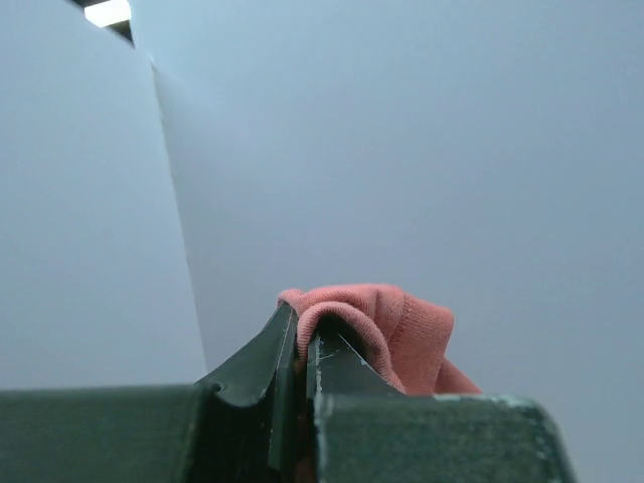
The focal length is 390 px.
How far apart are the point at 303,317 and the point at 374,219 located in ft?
1.05

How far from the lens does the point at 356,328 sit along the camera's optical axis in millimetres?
110

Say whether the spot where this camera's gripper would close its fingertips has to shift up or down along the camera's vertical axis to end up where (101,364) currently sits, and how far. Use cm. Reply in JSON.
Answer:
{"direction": "down", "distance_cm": 8.3}

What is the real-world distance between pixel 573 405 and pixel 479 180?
0.25m

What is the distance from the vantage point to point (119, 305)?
0.38 meters

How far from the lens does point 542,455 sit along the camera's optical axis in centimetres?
3.0

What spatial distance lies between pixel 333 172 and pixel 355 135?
4.7 centimetres

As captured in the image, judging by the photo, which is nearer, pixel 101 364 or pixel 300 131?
pixel 101 364

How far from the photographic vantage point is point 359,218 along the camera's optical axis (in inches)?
17.14

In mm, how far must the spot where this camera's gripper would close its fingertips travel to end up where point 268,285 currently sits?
317

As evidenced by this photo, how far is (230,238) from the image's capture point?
0.47 m

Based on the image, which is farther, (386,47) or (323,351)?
(386,47)

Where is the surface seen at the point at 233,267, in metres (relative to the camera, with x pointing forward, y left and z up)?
(0.466, 0.112, -0.027)

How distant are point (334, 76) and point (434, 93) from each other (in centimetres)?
10.9

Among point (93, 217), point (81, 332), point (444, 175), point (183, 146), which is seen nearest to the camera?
point (81, 332)

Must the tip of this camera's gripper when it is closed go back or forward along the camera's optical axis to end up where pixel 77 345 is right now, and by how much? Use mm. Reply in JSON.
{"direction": "forward", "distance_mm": 183}

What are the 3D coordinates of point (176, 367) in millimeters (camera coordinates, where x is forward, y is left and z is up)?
(431, 168, -136)

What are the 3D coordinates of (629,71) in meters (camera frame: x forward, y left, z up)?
(0.380, -0.295, 0.169)

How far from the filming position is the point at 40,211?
32.0 centimetres

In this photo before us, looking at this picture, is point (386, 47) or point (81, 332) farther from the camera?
point (386, 47)

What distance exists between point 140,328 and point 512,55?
1.548 ft

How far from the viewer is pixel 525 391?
0.40 m

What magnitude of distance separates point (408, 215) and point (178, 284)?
0.28 meters

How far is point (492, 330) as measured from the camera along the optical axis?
409mm

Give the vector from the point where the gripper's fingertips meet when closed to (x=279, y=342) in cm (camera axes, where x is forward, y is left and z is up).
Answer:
(-4.8, 0.4, -0.1)

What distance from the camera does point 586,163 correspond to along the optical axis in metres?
0.39

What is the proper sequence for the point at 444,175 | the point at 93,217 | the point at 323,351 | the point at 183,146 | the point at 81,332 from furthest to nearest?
the point at 183,146 → the point at 444,175 → the point at 93,217 → the point at 81,332 → the point at 323,351
